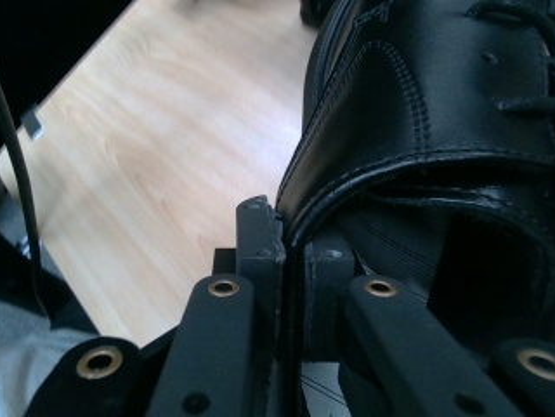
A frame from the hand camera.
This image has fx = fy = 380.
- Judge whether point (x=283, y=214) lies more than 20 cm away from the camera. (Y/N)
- N
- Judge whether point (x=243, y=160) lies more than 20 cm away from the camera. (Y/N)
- Y
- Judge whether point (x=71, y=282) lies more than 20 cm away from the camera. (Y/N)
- Y
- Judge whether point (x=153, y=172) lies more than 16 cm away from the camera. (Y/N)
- Y
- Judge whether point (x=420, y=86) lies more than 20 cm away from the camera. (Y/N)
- N
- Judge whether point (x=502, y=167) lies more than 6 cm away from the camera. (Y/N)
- Y
